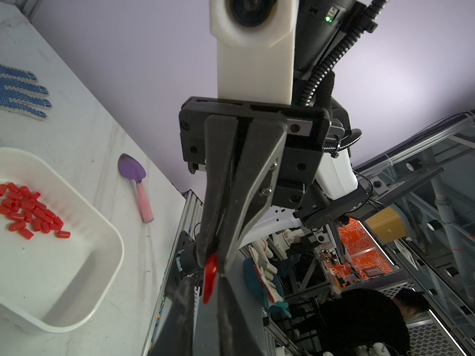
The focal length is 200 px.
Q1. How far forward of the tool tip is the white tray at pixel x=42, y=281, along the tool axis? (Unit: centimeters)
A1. 14.0 centimeters.

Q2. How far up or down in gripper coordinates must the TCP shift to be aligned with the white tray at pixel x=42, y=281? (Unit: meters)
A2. Down: 0.181 meters.

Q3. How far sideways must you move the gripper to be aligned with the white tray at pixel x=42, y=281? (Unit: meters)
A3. Left: 0.251 meters.

